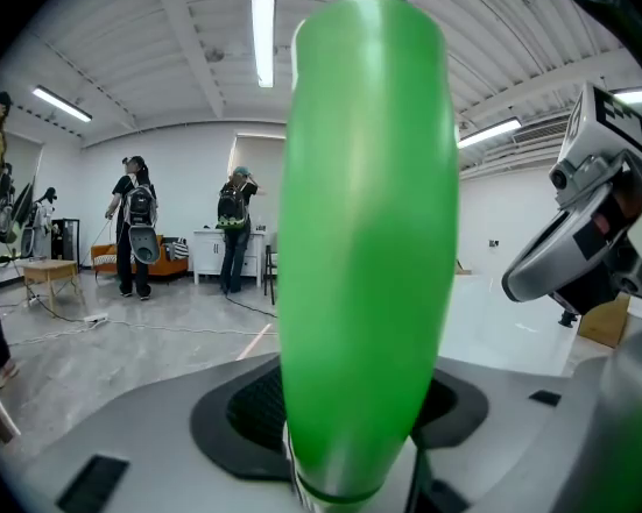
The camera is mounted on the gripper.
### Which one is farther, camera-wise: the spot at x=247, y=334 or the spot at x=474, y=211? Reply in plain English.
Measured from the camera, the farther of the spot at x=247, y=334 and the spot at x=474, y=211 is the spot at x=474, y=211.

### What's the camera depth reading for the spot at x=239, y=165? Reply in plain English.
From the lens, the spot at x=239, y=165 is about 2.68 m away.

### What's the distance to the spot at x=207, y=289 from the camera position? Reply in plain English.
From where the picture was taken, the spot at x=207, y=289 is about 2.02 m away.

### Which object has the greater depth, the spot at x=196, y=318 or the spot at x=231, y=120? Reply in plain English.
In this photo, of the spot at x=196, y=318 and the spot at x=231, y=120, the more distant one is the spot at x=231, y=120.

### how far away is the spot at x=495, y=270 from the camera in this shot
Reply in plain English.
The z-distance from the camera to the spot at x=495, y=270 is 2.39 m.

